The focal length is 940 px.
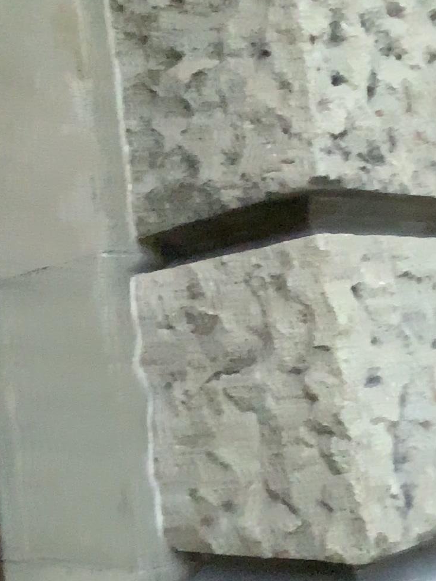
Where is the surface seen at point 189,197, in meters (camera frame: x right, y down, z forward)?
(-0.04, -0.14, 1.43)

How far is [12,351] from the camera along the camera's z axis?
64.5 inches

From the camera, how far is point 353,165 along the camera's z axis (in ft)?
4.52

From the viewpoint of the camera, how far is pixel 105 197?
153cm

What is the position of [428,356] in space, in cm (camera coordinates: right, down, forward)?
(32, 10, 145)

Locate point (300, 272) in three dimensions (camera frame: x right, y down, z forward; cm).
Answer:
(11, -2, 129)

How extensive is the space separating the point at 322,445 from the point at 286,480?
3.0 inches

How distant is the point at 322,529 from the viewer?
1270 millimetres

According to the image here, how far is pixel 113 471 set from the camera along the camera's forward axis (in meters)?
1.46

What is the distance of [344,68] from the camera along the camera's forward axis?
1.41 metres

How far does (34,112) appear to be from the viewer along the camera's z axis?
1.58 metres

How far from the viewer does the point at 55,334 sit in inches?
61.0

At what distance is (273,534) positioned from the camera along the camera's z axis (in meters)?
1.31
